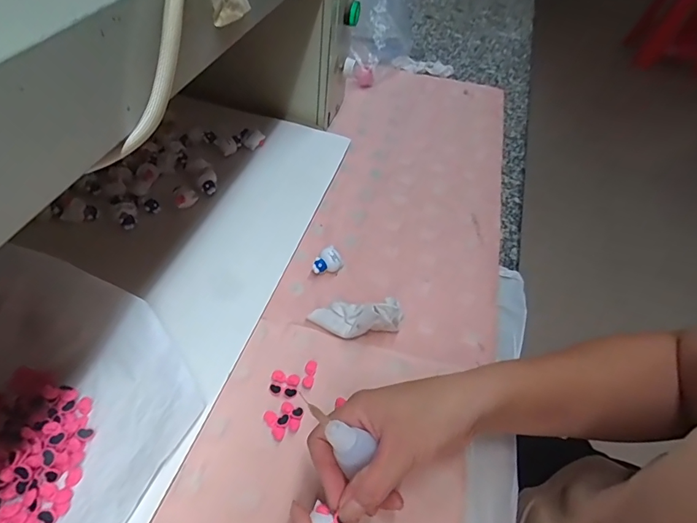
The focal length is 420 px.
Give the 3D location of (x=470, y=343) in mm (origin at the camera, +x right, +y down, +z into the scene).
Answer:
(117, 79, 415)

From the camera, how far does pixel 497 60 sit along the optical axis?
84.0cm

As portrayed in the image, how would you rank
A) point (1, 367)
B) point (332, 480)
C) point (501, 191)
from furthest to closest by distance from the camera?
point (501, 191), point (1, 367), point (332, 480)

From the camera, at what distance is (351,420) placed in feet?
0.97

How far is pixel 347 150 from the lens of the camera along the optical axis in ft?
1.93

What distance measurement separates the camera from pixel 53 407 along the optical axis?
307 mm

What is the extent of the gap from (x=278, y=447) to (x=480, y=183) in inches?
16.74

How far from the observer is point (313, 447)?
296mm

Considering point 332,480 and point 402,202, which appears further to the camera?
point 402,202

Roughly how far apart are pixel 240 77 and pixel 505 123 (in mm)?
416

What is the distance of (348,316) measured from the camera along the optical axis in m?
0.41

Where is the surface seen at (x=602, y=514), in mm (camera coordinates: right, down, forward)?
(166, 166, 287)

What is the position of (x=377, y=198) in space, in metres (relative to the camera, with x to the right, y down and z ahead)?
(0.037, -0.080, 0.540)

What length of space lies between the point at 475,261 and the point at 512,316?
77mm

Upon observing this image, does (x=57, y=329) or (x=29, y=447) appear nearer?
(x=29, y=447)

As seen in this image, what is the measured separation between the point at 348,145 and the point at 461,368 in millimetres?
337

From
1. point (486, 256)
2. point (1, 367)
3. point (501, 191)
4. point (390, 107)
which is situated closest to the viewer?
point (1, 367)

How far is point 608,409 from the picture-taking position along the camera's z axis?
332 millimetres

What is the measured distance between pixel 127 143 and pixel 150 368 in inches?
7.65

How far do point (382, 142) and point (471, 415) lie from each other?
431 millimetres

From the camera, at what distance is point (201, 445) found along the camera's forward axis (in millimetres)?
325

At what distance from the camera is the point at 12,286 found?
331 mm

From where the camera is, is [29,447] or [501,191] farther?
[501,191]
